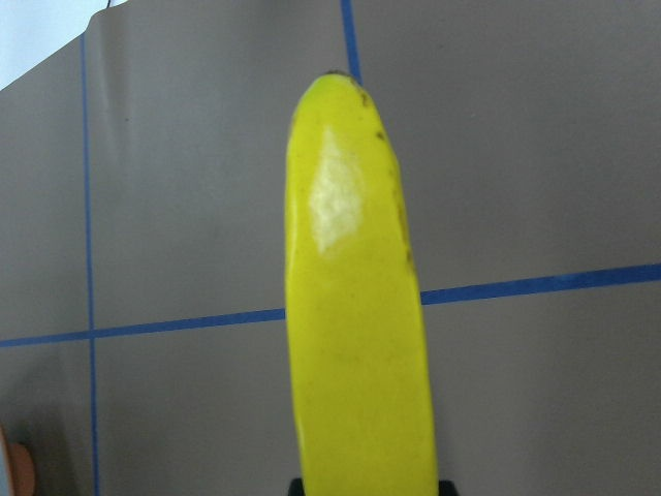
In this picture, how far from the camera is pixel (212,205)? That's 0.480 m.
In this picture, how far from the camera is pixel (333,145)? That's 0.109 m.
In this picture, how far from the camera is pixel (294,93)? That's 0.432 m.
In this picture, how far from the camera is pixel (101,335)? That's 0.566 m.
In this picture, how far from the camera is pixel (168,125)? That's 0.524 m.
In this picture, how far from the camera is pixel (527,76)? That's 0.324 m.
